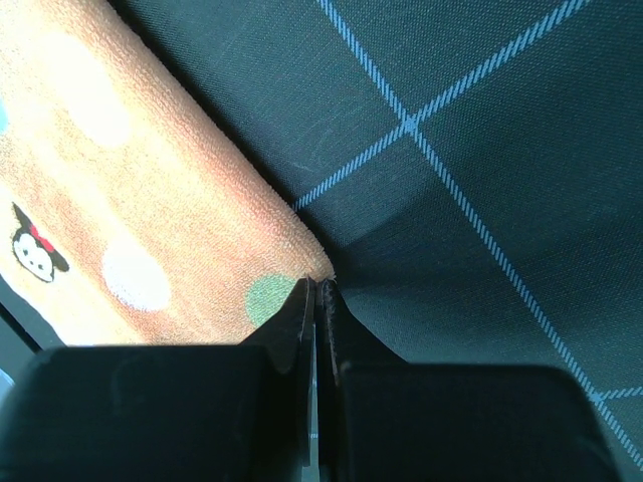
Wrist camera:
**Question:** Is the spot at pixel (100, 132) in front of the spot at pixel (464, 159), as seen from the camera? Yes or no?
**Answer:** no

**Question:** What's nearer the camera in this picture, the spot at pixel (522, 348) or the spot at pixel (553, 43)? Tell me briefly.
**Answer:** Should be the spot at pixel (553, 43).

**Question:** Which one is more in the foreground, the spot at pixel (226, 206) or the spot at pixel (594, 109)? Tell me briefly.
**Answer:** The spot at pixel (594, 109).

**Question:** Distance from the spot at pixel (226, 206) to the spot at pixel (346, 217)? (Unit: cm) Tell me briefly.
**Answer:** It's about 4.6 centimeters.

